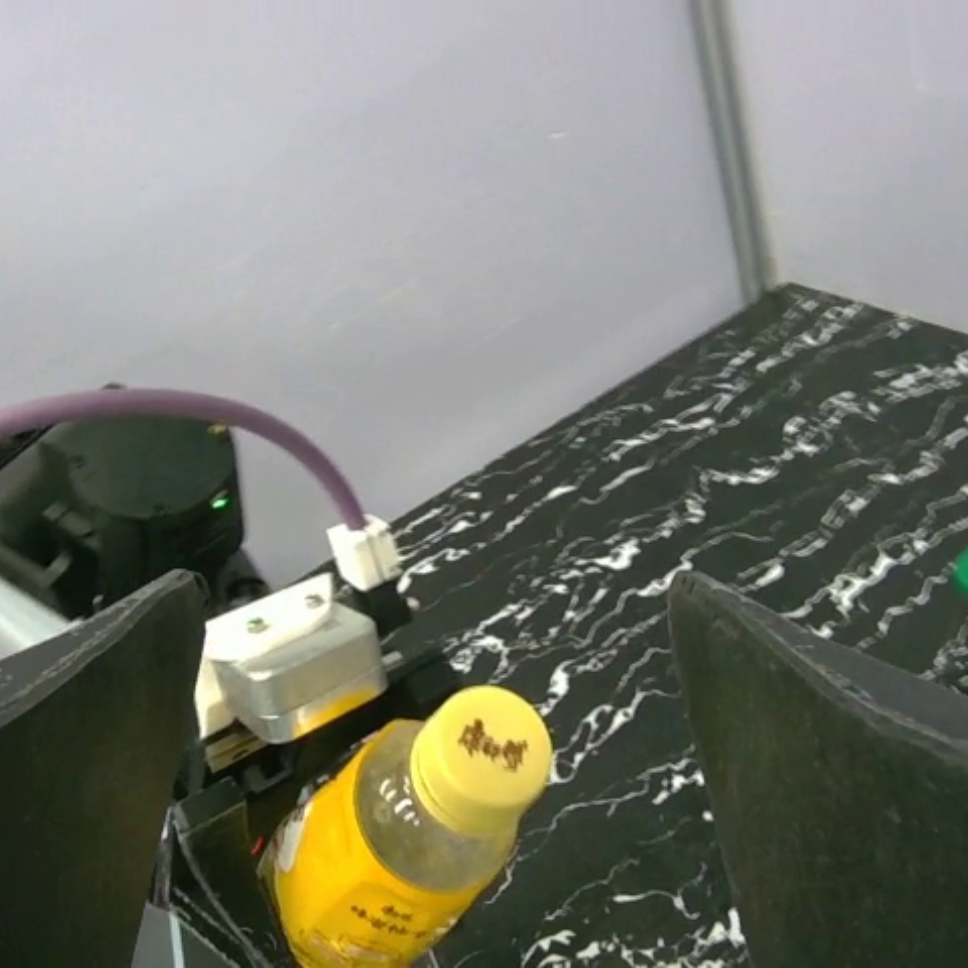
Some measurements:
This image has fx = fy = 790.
Prompt: Determine whether the gripper fingers lie to the left or right of the orange juice bottle in image coordinates.
Response: right

Prompt: In the wrist camera's frame, what's the left/right, up/down and forward/back translation from the orange juice bottle at (376, 866) to the yellow cap at (485, 751)? (Unit: mm) No need to be exact.
Response: 27mm right, then 38mm up, then 22mm back

